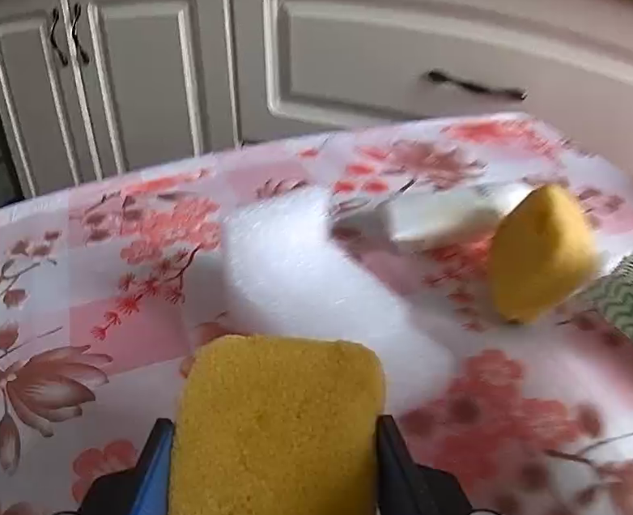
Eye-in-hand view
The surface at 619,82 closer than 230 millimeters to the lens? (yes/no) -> no
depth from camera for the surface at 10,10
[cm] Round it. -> 86 centimeters
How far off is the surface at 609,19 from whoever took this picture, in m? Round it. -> 0.47 meters
